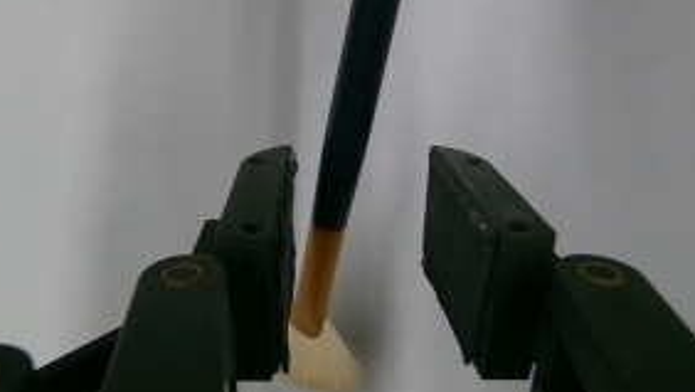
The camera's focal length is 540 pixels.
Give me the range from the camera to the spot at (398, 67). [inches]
approx. 6.4 in
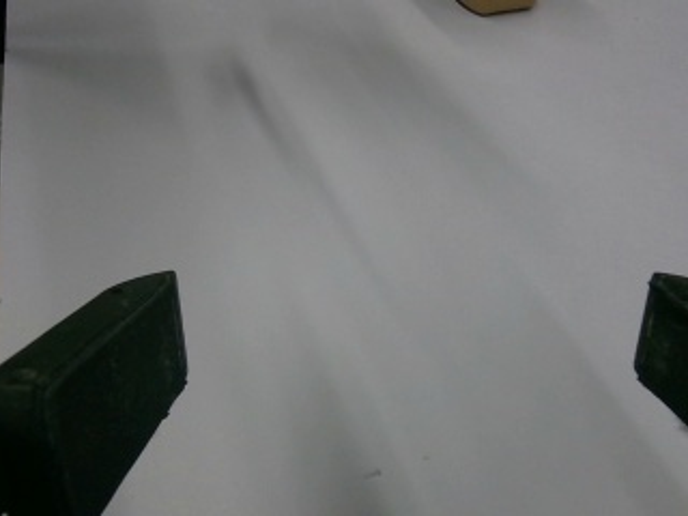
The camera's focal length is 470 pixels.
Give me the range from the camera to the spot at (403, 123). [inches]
approx. 10.5 in
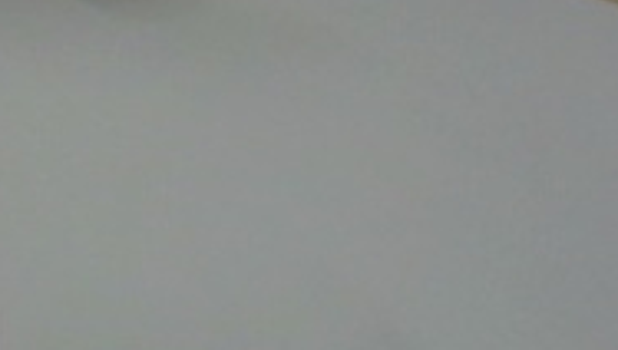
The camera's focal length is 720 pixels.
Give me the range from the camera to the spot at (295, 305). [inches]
approx. 8.2 in
